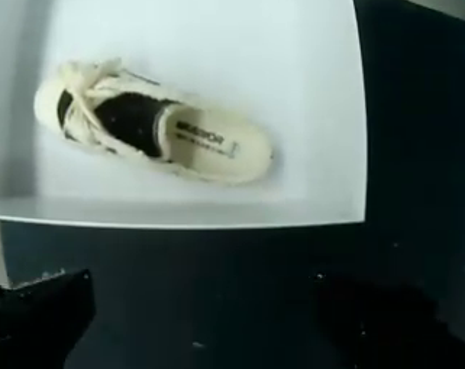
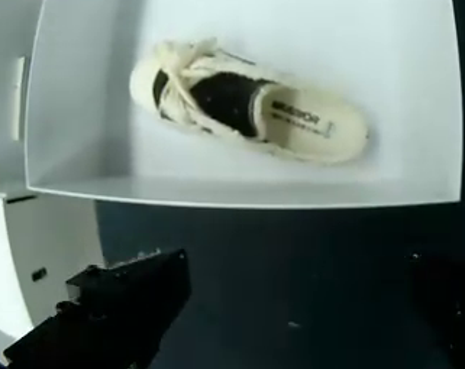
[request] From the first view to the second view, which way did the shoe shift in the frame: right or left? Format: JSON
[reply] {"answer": "right"}
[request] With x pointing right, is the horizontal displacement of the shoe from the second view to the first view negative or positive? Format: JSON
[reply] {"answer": "negative"}
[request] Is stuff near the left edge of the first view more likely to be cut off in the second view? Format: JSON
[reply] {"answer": "no"}
